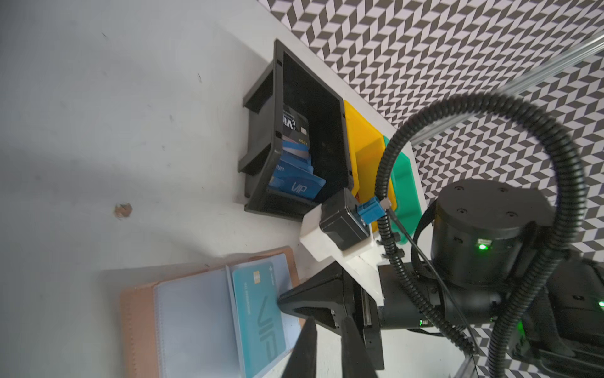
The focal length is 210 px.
> how far should the hand go to the side and up or down to be in front of the yellow bin @ x=366, y=139
(Unit: cm) Roughly is fine. Say it as you would aloud.
Nine centimetres right / one centimetre up
> how far in front of the tool tip is the yellow bin @ x=366, y=139, along the approach
(Unit: cm) Roughly is fine. Say it as you would aloud.
Thirty-five centimetres
> Is the pointing axis of your fingers within 5 centimetres of the black bin @ x=288, y=84? Write 1 for yes and 0 for no.
0
> How far do the arm's fingertips sit from the teal card? (Unit: cm) Roughly is fine. Say it as you would aloud.
Fifteen centimetres
> The black bin @ x=288, y=84 — depth? (Unit: cm) Roughly is fine. Say it as you would aloud.
Twenty-nine centimetres
